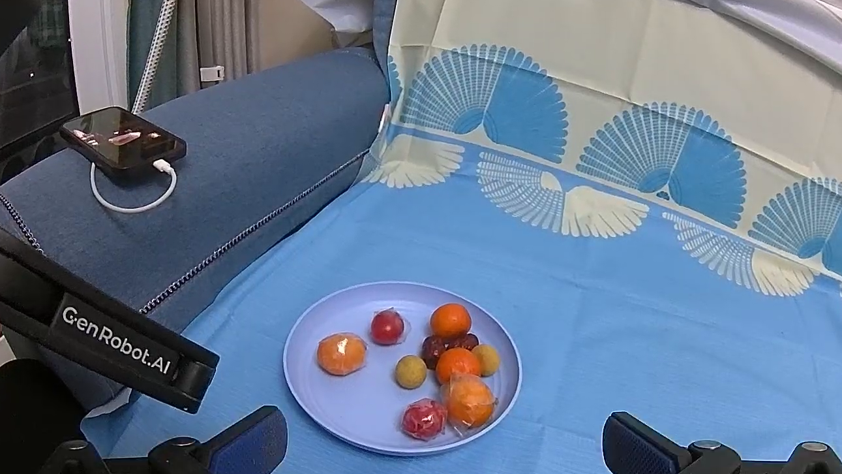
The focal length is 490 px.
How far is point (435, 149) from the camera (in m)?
0.747
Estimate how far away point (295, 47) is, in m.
0.991
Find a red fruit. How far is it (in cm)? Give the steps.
Pixel: (425, 416)
Endpoints: (417, 439), (430, 398)
Apparent size = √((430 - 417)² + (439 - 398)²) = 43 px
True size ≈ 3.2 cm
Distance = focal length · true size / apparent size = 490 · 3.2 / 43 = 36.5 cm
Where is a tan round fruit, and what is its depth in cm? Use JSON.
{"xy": [411, 372], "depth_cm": 39.0}
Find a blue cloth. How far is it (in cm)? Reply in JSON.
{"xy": [625, 322], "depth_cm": 50.2}
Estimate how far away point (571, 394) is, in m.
0.414
